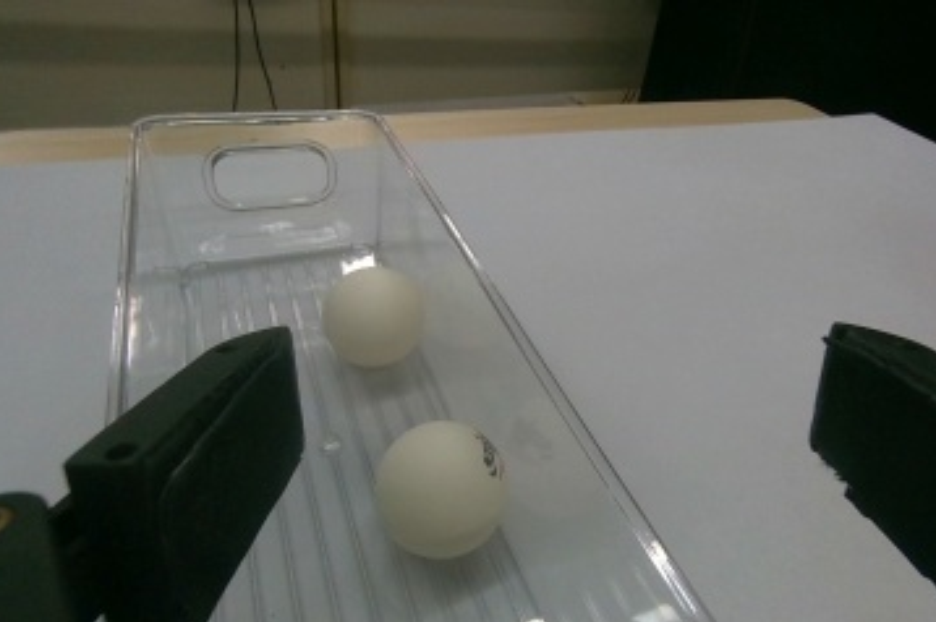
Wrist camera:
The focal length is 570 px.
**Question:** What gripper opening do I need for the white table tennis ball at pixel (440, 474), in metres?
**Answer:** Around 0.038 m

